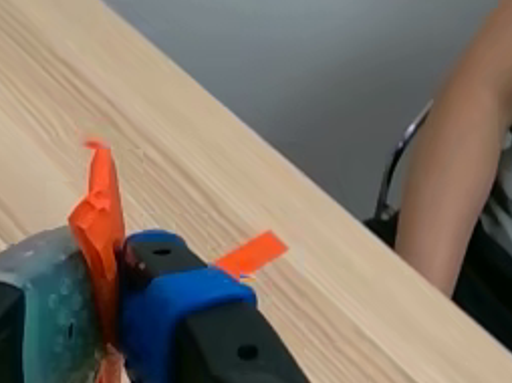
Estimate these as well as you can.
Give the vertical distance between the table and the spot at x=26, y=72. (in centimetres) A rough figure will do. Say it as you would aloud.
Zero centimetres.
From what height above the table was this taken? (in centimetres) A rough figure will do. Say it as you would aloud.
Thirty-eight centimetres.
